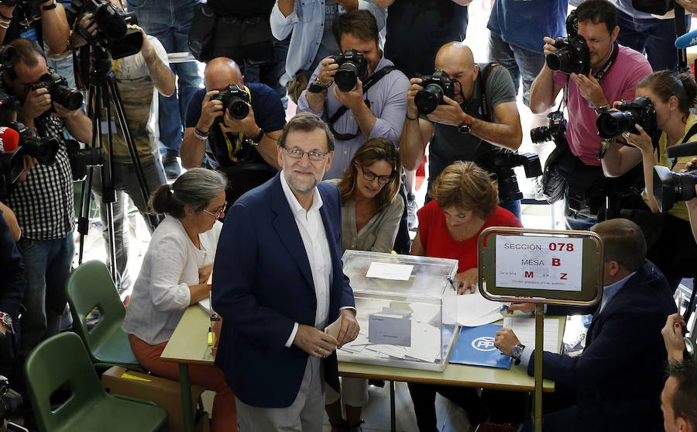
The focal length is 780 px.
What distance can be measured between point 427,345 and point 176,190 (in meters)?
1.29

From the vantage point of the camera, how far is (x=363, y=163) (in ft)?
11.7

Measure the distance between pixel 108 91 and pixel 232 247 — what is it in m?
2.12

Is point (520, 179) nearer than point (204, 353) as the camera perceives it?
No

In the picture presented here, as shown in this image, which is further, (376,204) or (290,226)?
(376,204)

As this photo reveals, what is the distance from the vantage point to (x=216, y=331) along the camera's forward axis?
3002mm

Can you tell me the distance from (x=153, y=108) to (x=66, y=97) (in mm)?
1035

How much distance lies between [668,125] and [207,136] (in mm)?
2202

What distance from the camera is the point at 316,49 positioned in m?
4.38

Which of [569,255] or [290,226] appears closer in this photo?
[569,255]

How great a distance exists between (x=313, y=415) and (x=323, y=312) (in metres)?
0.41

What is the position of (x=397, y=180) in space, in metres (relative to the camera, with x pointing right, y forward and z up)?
(0.23, 3.64, 0.17)

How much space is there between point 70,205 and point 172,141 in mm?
1461

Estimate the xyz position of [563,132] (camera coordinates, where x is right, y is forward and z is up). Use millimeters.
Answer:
(1102, 4020, 429)

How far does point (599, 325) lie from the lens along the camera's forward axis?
2787 millimetres

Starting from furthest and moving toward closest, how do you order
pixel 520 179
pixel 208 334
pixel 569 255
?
1. pixel 520 179
2. pixel 208 334
3. pixel 569 255

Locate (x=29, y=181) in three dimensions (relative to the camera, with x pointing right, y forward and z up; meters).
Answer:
(-1.51, 3.73, 0.17)

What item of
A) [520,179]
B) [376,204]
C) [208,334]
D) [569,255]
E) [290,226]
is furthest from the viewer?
[520,179]

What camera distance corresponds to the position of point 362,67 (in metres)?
3.82

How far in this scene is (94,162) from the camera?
155 inches

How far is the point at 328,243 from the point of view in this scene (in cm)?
273

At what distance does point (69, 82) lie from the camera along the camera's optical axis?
512 centimetres

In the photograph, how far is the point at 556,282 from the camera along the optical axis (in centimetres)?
214
